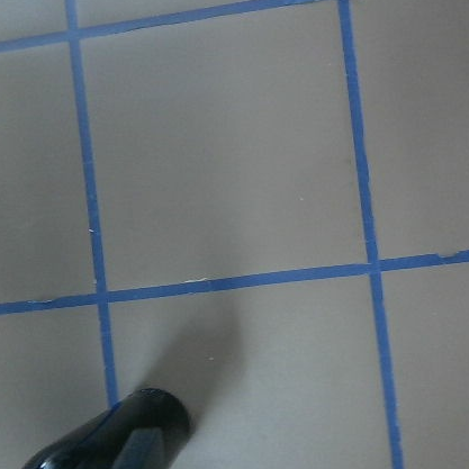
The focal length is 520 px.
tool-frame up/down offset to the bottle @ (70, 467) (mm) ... down: 86
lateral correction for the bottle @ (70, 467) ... left
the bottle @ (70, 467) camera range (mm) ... 306
